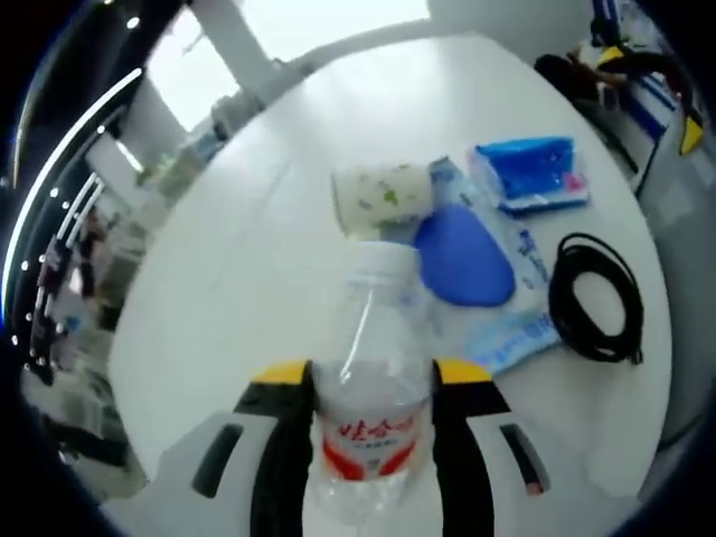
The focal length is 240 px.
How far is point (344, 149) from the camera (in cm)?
37.4
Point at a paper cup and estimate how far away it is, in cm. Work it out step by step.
Location: (374, 196)
Edges: (377, 166), (388, 221)
Apparent size = sqrt((388 - 377)**2 + (221 - 166)**2) = 56 px
Actual size ~ 4.7 cm
Depth = focal length * actual size / apparent size = 240 * 4.7 / 56 = 20.1 cm
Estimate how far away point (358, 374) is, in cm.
8.5
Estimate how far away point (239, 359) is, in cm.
22.0
